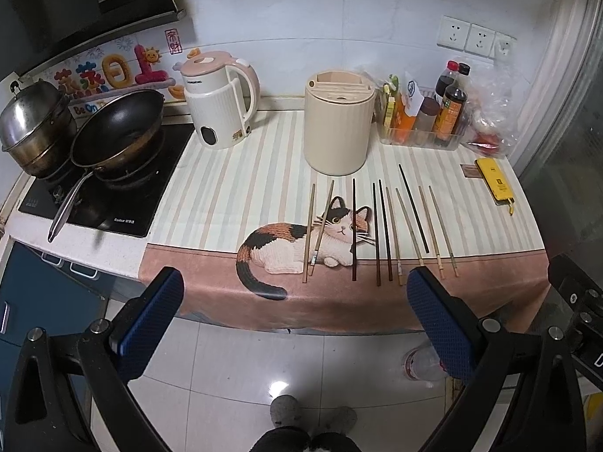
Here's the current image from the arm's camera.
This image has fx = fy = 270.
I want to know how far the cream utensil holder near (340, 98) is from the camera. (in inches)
Roughly 17.9 in.
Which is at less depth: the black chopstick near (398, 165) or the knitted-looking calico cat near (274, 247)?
The knitted-looking calico cat is nearer the lens.
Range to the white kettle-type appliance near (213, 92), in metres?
Close to 0.539 m.
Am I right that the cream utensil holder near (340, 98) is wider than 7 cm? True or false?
true
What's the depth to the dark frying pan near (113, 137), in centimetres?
Somewhere near 62.7 cm.
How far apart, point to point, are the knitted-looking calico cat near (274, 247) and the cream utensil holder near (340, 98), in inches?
That's roughly 11.6 in.
